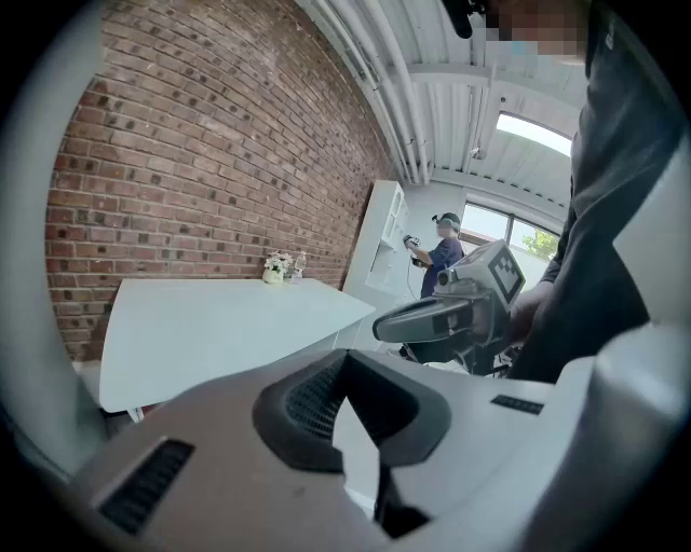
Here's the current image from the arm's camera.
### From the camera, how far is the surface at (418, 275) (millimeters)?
about 2635 mm

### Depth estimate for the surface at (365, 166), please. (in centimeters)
about 154.7 cm

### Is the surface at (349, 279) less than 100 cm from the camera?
no

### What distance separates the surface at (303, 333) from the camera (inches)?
about 21.4 in

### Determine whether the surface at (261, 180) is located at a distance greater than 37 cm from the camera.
yes

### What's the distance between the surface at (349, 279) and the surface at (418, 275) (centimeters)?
about 144.7 cm

